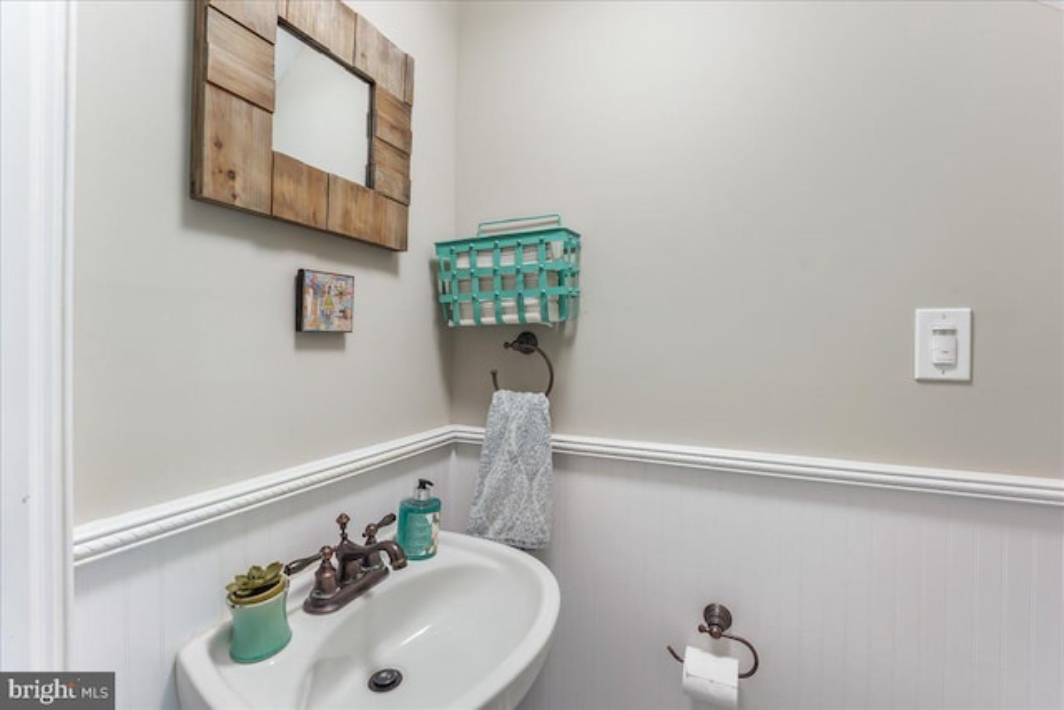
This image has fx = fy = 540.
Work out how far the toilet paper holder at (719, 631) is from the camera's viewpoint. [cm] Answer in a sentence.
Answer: The camera is separated from the toilet paper holder at (719, 631) by 100.5 cm.
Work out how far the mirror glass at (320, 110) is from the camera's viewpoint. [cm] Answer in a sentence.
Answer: The camera is separated from the mirror glass at (320, 110) by 93.1 cm.
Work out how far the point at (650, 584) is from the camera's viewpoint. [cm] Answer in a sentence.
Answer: The camera is separated from the point at (650, 584) by 110.4 cm.
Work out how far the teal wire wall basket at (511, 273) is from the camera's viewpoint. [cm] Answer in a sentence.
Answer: The camera is separated from the teal wire wall basket at (511, 273) by 111.6 cm.
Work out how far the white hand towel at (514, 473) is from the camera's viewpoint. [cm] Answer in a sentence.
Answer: The camera is separated from the white hand towel at (514, 473) by 113.3 cm.
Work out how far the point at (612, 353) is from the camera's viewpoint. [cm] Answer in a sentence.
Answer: The camera is separated from the point at (612, 353) by 113.3 cm.
